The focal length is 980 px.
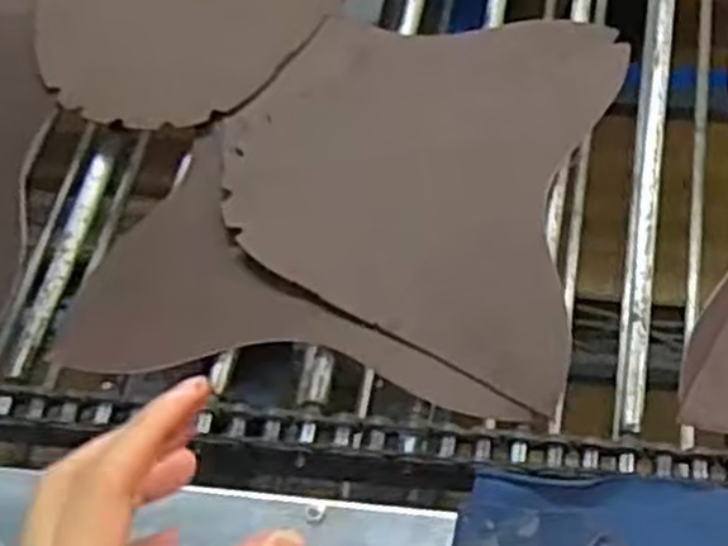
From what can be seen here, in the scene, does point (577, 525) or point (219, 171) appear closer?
point (577, 525)

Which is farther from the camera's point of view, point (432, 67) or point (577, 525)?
point (432, 67)

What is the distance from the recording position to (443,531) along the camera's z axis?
18.55 inches

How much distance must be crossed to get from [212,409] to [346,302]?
9.4cm

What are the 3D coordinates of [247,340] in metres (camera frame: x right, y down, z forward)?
(-0.064, 0.039, 0.575)

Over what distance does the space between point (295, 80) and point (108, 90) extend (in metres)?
0.121

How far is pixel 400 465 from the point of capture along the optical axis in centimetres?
51.7

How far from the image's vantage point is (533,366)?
20.40 inches

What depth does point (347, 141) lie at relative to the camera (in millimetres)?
623

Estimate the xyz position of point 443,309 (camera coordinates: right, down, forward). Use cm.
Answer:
(4.6, 2.1, 55.1)

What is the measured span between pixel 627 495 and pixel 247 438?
0.205m

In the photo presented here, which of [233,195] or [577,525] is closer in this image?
[577,525]

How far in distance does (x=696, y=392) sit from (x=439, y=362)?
140 millimetres

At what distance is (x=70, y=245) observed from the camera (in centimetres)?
62.9

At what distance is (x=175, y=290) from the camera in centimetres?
59.1

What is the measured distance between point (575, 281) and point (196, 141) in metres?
0.407

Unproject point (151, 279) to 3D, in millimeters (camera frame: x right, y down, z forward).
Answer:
(-120, 5, 600)

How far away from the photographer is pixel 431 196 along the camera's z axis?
59.0cm

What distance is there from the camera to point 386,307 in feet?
1.835

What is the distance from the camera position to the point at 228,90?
2.214ft

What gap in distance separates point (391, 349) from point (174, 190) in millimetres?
176
